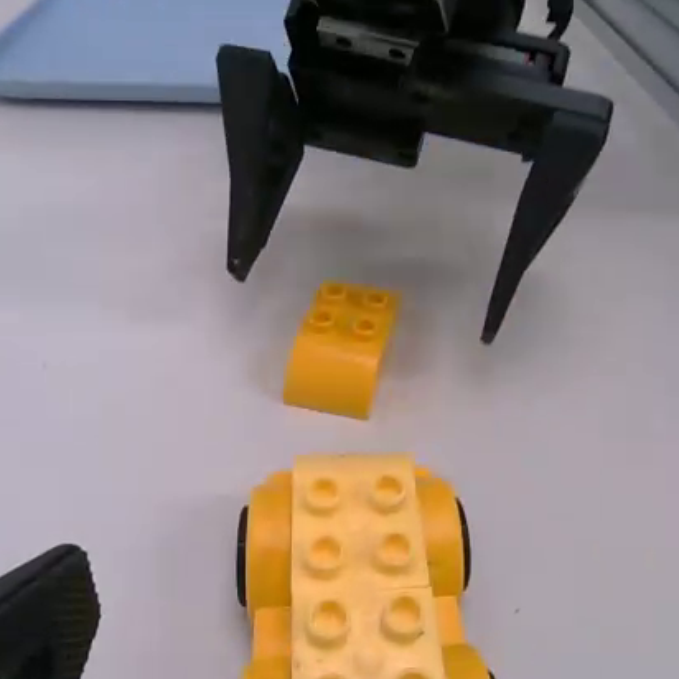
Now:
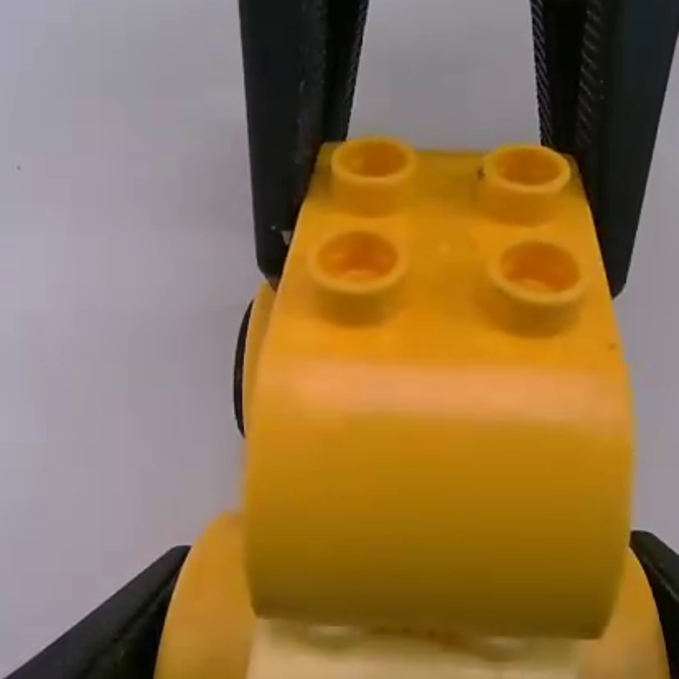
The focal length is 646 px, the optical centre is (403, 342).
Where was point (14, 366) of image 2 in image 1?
[74, 530]
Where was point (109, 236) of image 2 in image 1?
[126, 423]
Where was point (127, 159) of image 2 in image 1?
[129, 357]
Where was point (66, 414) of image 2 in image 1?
[119, 564]
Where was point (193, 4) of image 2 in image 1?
[160, 211]
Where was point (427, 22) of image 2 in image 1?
[344, 227]
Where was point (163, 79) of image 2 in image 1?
[147, 284]
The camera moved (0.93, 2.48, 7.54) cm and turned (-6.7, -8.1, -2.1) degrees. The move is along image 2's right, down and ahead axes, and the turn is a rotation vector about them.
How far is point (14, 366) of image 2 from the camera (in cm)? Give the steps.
Same point in image 1: (74, 530)
Lens distortion: small
With the camera's turn undone = (74, 530) rotated by (6.7, 8.1, 2.1) degrees = (184, 432)
Parallax in x = 184 − 14 = 170 px
Pixels from centre = 184 − 403 = -219 px
Depth = (focal length × move right − pixels from centre × move ahead) / parallax = (646 × 0.93 − (-219) × 7.54) / 170 = (600.78 − (-1651.26)) / 170 = 2252.04 / 170 = 13.2 cm
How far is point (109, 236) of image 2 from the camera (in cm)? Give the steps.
Same point in image 1: (126, 423)
Lens distortion: small
With the camera's turn undone = (126, 423) rotated by (6.7, 8.1, 2.1) degrees = (229, 337)
Parallax in x = 229 − 109 = 120 px
Pixels from centre = 229 − 403 = -174 px
Depth = (focal length × move right − pixels from centre × move ahead) / parallax = (646 × 0.93 − (-174) × 7.54) / 120 = (600.78 − (-1311.96)) / 120 = 1912.74 / 120 = 15.9 cm
